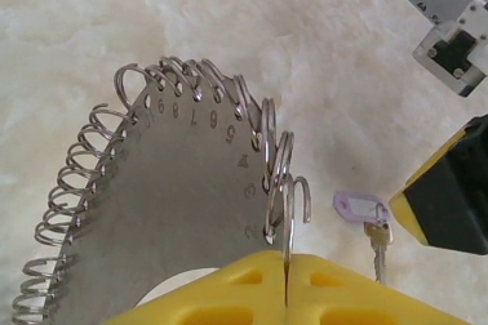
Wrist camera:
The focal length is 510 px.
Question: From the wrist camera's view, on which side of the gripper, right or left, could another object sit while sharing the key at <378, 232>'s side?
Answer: right

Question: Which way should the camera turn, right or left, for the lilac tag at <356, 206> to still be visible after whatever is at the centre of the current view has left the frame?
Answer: right

